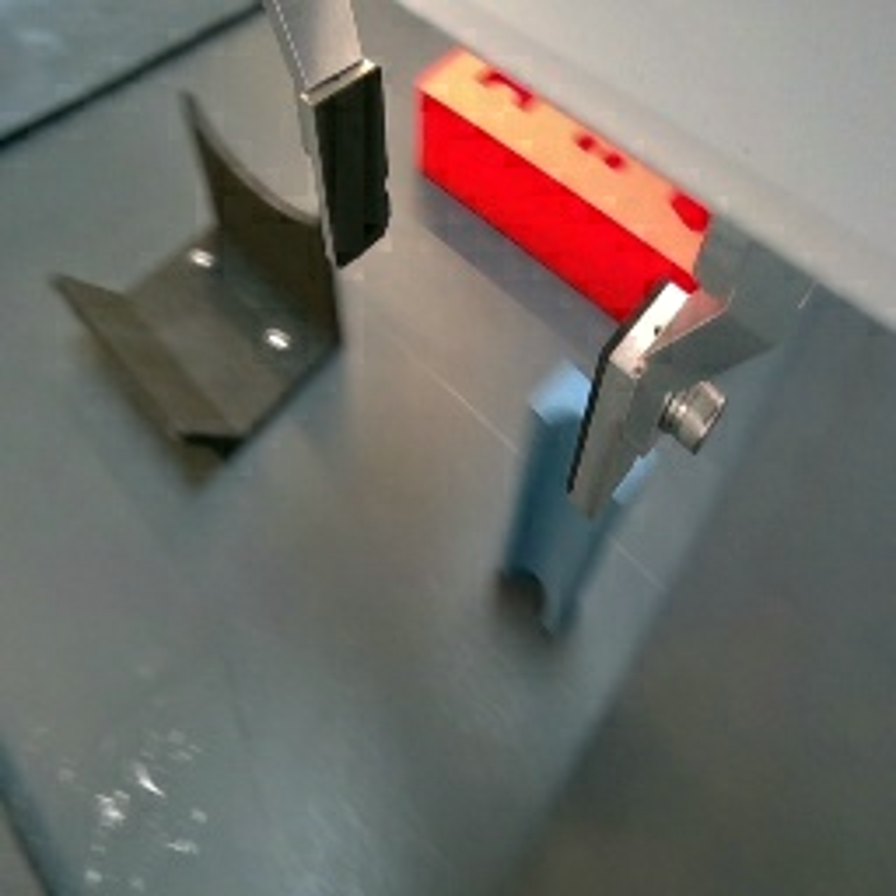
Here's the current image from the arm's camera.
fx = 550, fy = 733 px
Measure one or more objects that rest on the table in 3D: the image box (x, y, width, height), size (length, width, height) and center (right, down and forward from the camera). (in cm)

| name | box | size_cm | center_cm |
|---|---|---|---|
| blue plastic block | [504, 364, 150, 270] | [4.3, 2.1, 10.1] | [4.7, 2.4, 23.2] |
| black metal bracket | [56, 98, 284, 350] | [11.6, 10.3, 5.8] | [-13.9, -6.3, 30.4] |

